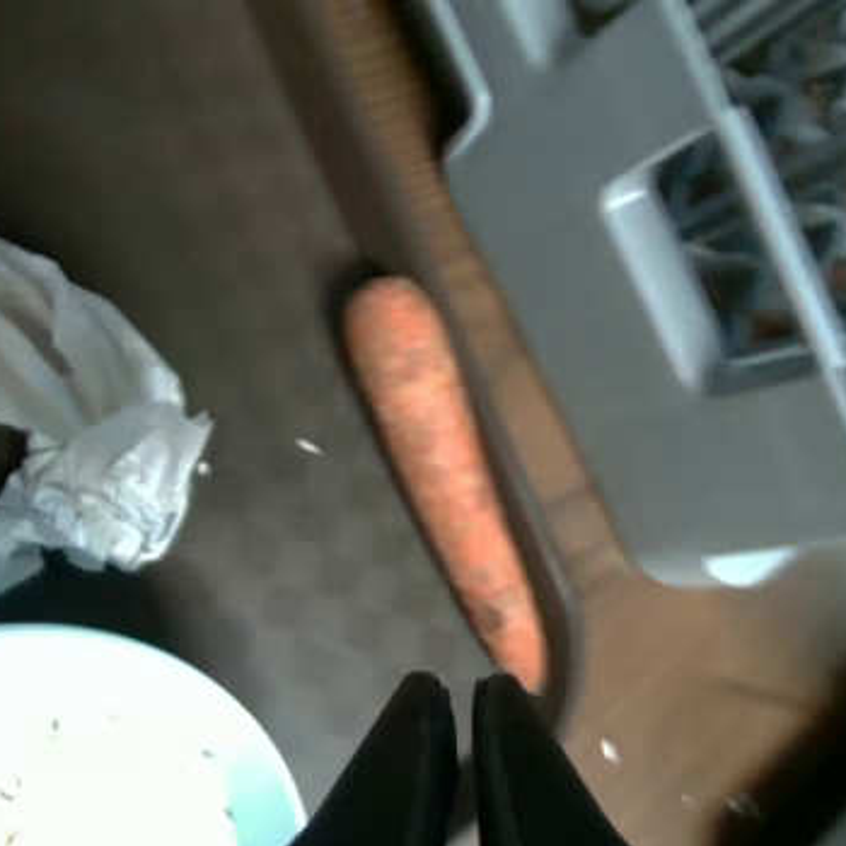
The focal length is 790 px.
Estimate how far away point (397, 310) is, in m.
0.210
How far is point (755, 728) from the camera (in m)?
0.293
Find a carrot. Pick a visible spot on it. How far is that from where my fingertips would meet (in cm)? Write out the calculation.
Where the fingertips would meet: pixel (447, 714), depth: about 9.5 cm
Carrot: pixel (392, 327), depth: about 20.9 cm
Ahead = object depth - fingertip depth = 20.9 - 9.5 = 11.4 cm
Right of the fingertips: about -1.6 cm
Down from the fingertips: about -6.3 cm
Distance = sqrt(ahead^2 + right^2 + down^2) = sqrt(11.4^2 + (-1.6)^2 + (-6.3)^2) = 13.1 cm
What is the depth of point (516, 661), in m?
0.232
